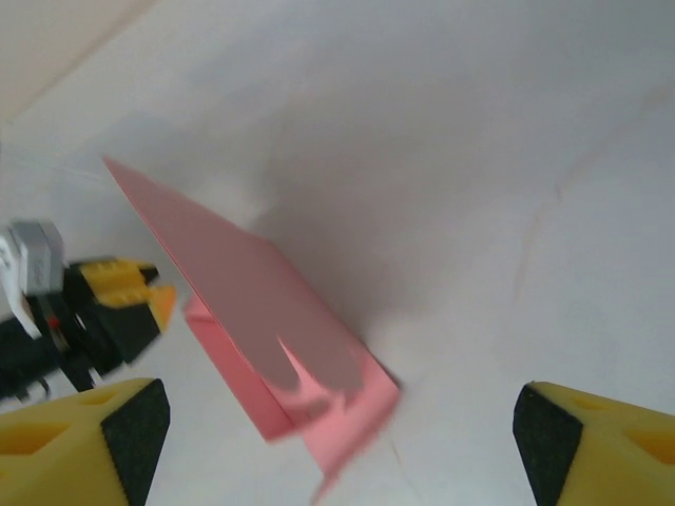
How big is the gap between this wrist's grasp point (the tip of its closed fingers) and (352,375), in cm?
19.1

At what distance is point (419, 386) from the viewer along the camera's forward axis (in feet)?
1.035

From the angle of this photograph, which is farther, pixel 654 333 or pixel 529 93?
pixel 529 93

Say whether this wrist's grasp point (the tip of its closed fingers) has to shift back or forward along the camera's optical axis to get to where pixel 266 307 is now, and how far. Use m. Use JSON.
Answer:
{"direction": "forward", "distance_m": 0.158}

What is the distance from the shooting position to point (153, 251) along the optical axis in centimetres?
49.3

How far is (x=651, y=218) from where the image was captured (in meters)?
0.257

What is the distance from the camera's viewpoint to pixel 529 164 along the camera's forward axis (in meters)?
0.297

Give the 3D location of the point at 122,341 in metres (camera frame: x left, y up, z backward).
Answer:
(0.166, -0.069, -0.321)

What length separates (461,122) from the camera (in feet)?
1.068

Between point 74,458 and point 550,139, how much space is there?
0.319 metres

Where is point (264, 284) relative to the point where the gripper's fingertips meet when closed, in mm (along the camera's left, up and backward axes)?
(50, 12, -189)

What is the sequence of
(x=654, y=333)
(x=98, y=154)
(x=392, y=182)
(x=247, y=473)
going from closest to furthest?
(x=654, y=333)
(x=392, y=182)
(x=247, y=473)
(x=98, y=154)

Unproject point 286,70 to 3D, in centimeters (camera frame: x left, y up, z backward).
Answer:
(5.1, 18.8, -42.5)

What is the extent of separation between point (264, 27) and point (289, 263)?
0.864 ft

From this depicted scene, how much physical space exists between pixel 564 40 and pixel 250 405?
1.268 feet

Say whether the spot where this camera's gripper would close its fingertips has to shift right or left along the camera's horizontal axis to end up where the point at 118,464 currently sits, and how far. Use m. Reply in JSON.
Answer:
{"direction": "left", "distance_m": 0.041}

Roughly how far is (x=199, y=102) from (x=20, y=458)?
48.6cm

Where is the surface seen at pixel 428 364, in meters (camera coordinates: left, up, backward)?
(-0.071, -0.084, -0.314)

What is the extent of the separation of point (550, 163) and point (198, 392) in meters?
0.385

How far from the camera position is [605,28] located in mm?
283

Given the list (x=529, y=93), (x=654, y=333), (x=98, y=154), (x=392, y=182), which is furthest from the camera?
(x=98, y=154)

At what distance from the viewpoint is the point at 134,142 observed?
0.541m

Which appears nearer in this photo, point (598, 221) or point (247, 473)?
point (598, 221)

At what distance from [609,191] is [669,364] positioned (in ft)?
0.365

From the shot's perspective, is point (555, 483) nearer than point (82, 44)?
Yes

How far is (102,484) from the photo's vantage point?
0.233 feet

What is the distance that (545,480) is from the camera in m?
0.082
